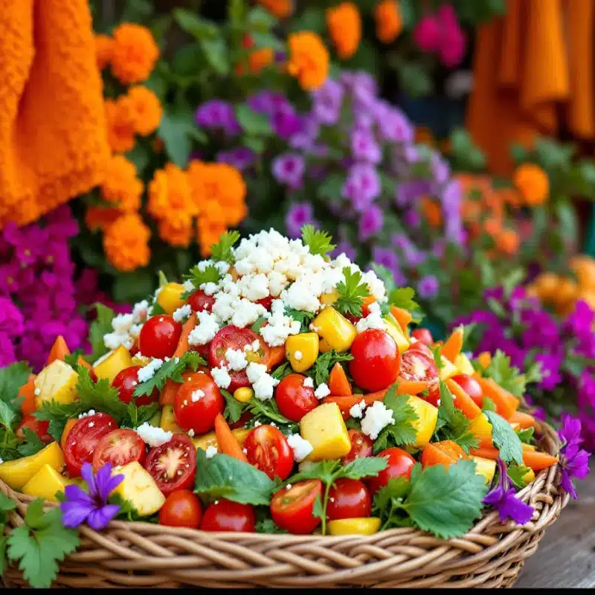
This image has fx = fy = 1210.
In the real world, the longest dimension of the yellow mango chunk at x=30, y=465 is about 3.3 centimetres.
The cherry tomato at x=374, y=361 measures 2.5 centimetres across.
The red tomato slice at x=172, y=464 measures 3.0 centimetres across.
